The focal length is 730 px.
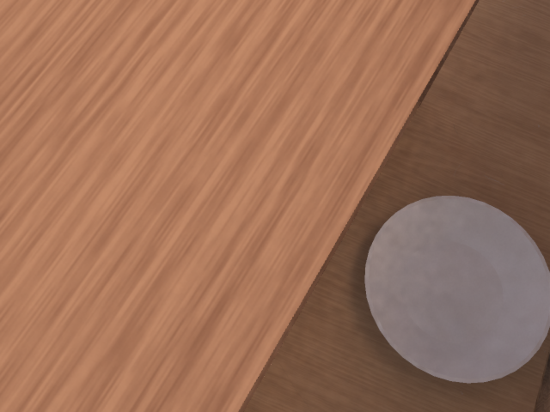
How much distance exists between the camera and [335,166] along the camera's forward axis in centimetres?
28.5

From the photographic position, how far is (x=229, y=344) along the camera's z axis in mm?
256

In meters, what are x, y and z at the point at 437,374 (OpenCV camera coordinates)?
(0.119, 0.124, 0.536)

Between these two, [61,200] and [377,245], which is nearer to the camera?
[61,200]

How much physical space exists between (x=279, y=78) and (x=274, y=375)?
0.31 meters

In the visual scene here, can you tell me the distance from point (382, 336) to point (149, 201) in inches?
13.25

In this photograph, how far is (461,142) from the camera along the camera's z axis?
635 millimetres

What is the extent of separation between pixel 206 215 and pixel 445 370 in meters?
0.33

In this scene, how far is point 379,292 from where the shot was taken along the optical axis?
1.840 ft

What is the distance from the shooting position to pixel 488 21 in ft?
2.25

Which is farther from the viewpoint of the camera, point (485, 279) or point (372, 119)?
point (485, 279)

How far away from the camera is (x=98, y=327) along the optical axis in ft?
0.83

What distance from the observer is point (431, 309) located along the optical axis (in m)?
0.57

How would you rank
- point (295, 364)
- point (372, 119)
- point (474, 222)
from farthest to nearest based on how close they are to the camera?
point (474, 222) > point (295, 364) > point (372, 119)

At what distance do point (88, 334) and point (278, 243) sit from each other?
0.07 meters

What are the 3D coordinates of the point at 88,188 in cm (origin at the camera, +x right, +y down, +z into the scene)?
(-7.0, -0.7, 27.2)

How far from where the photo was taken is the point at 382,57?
30.5cm
